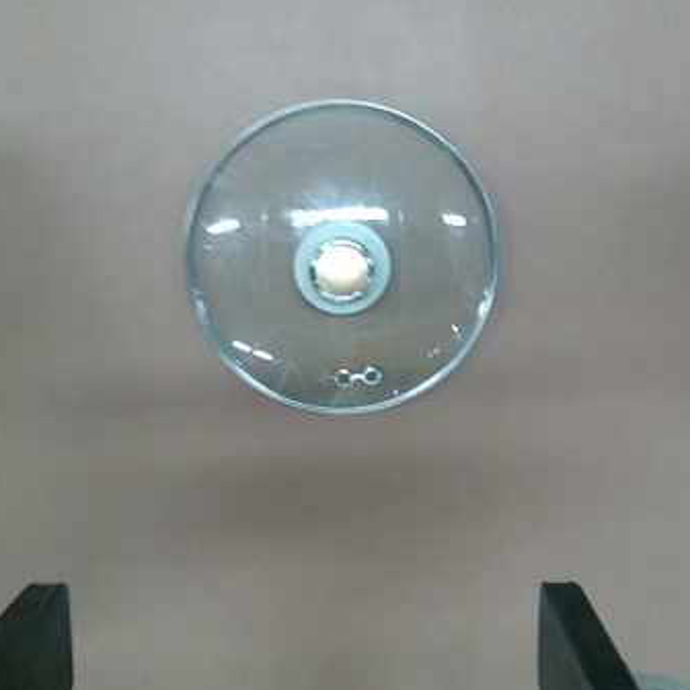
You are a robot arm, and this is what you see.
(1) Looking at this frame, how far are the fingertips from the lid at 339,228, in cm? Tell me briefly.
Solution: The Euclidean distance from the gripper fingertips to the lid at 339,228 is 43.3 cm.
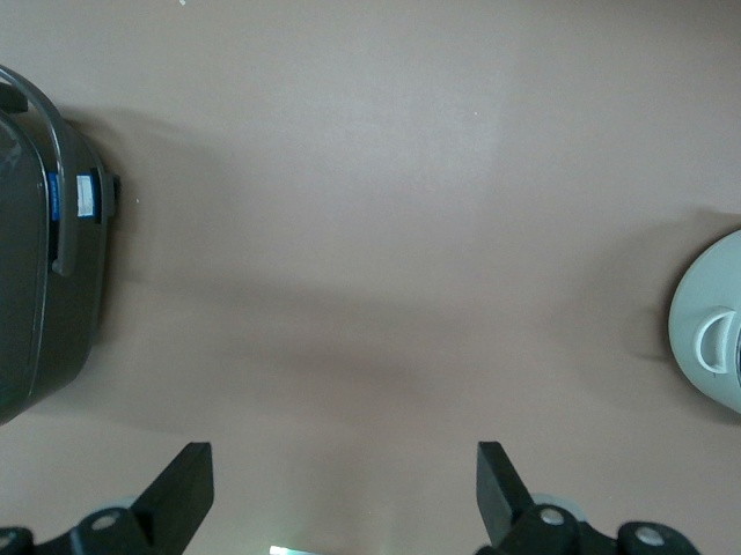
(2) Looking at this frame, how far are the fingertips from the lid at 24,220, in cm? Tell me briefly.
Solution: The Euclidean distance from the gripper fingertips to the lid at 24,220 is 42.3 cm.
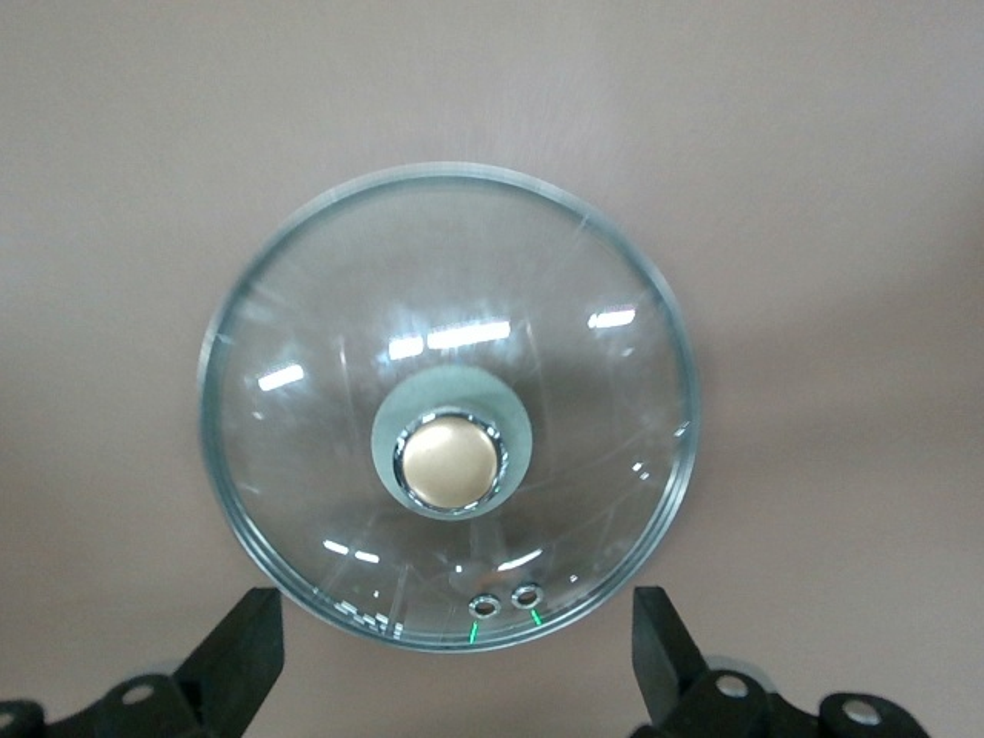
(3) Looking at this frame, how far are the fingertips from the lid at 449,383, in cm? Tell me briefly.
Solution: The Euclidean distance from the gripper fingertips to the lid at 449,383 is 10.6 cm.
